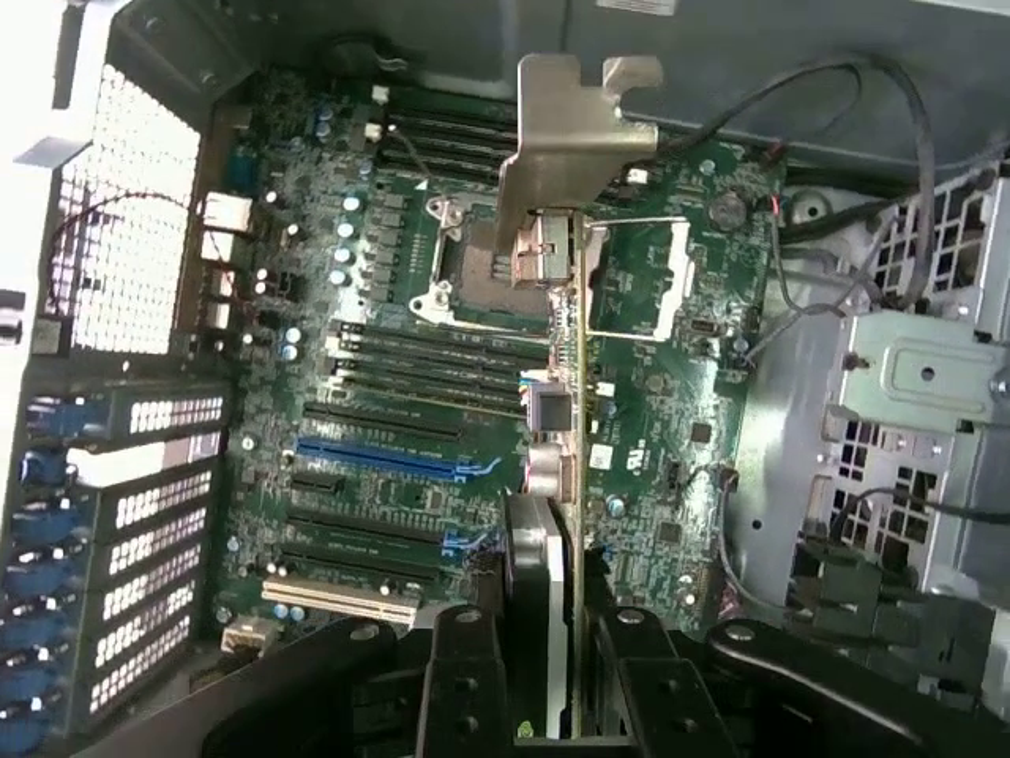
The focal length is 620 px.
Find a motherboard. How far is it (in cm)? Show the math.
Position in the image: (390, 348)
Endpoints: (235, 345), (740, 416)
Size in pixels = √((740 − 235)² + (416 − 345)²) = 510 px
Physical size ≈ 28.7 cm
Depth = focal length × physical size / size in pixels = 620 × 28.7 / 510 = 34.9 cm
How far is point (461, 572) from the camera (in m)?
0.352
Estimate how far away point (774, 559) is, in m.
0.363
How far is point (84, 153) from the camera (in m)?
0.232
